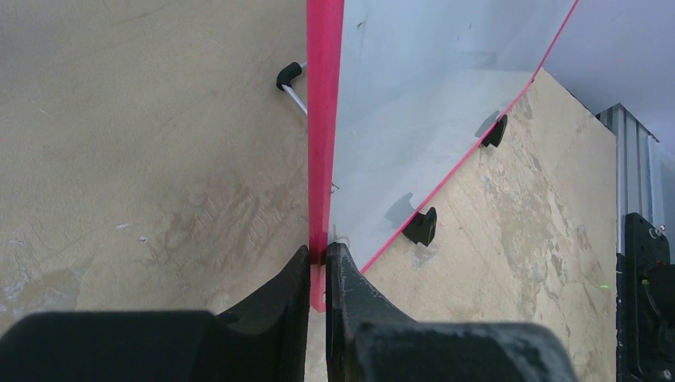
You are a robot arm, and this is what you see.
Which has more distance from the camera: the spot at column 463, row 238 or the spot at column 614, row 160?
[A] the spot at column 463, row 238
[B] the spot at column 614, row 160
B
Which has more distance from the camera: the spot at column 648, row 212 or the spot at column 64, row 224?
[A] the spot at column 648, row 212
[B] the spot at column 64, row 224
A
Can you measure the spot at column 165, row 263 to the spot at column 463, row 238?
[A] 0.111 meters
[B] 0.053 meters
[C] 0.233 meters
C
What is the Euclidean distance between the spot at column 64, row 224 and the spot at column 603, row 25?
[A] 0.331 meters
[B] 0.178 meters
[C] 0.615 meters
[D] 0.095 meters
C
